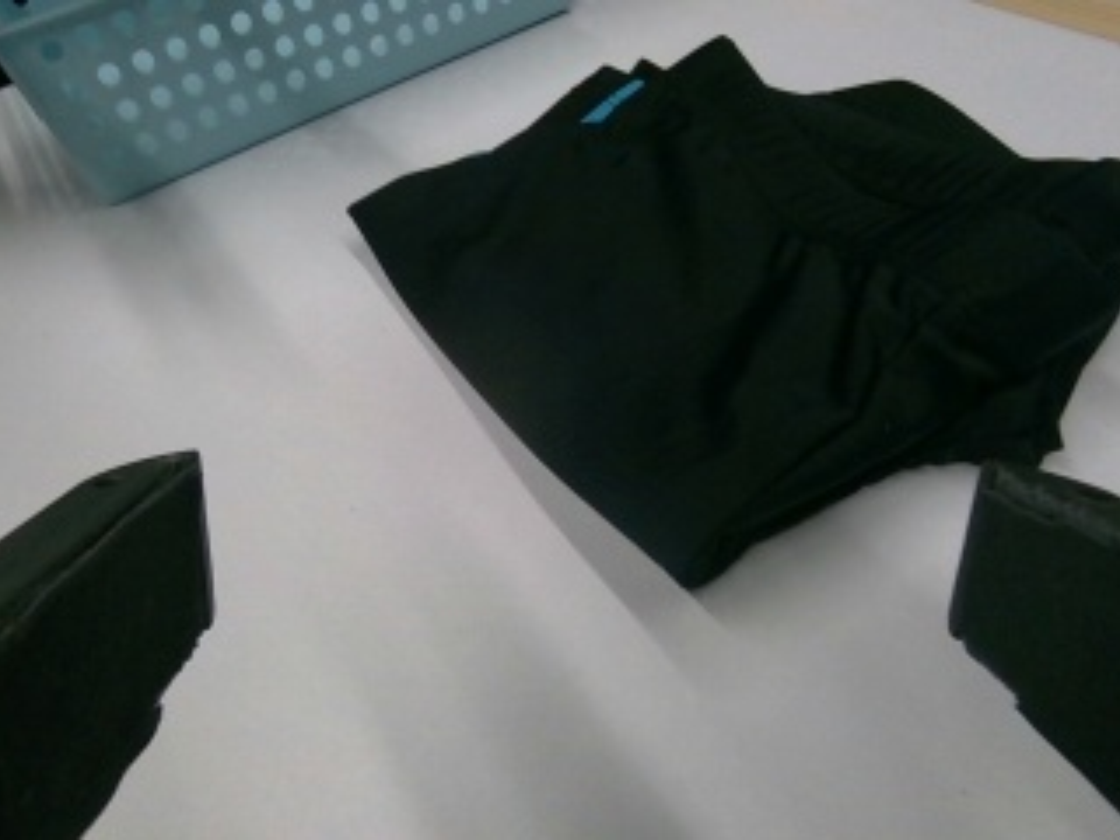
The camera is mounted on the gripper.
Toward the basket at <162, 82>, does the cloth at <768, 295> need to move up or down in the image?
Up.
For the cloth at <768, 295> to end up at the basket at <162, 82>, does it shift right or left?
Left.
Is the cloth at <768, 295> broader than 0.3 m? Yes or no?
No.
